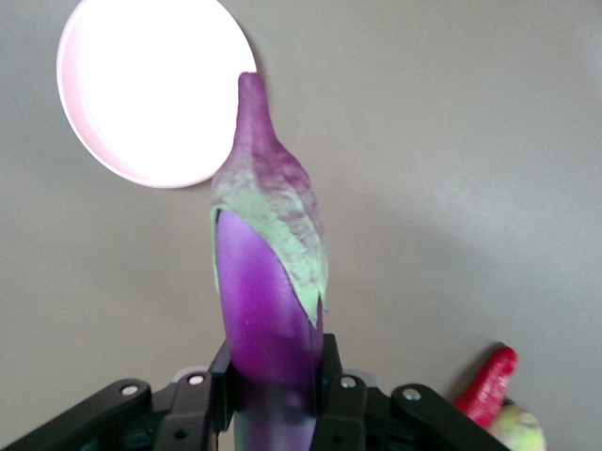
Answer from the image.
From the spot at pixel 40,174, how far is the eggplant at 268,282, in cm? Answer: roughly 41.9 centimeters
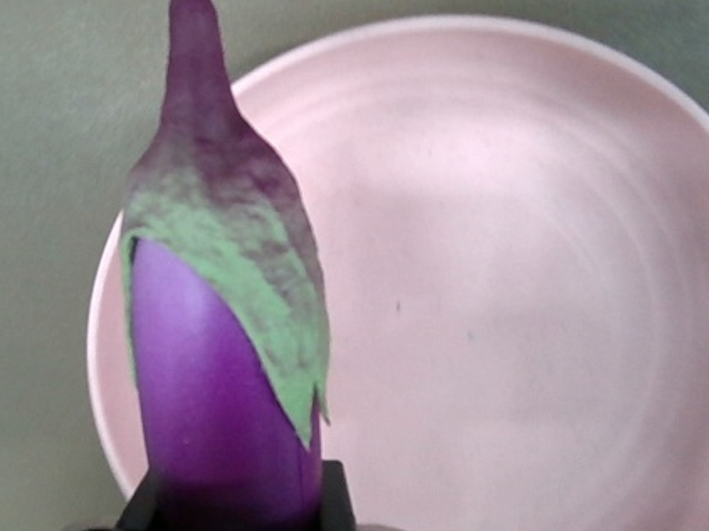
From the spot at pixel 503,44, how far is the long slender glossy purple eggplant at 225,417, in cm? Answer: roughly 11.7 centimeters
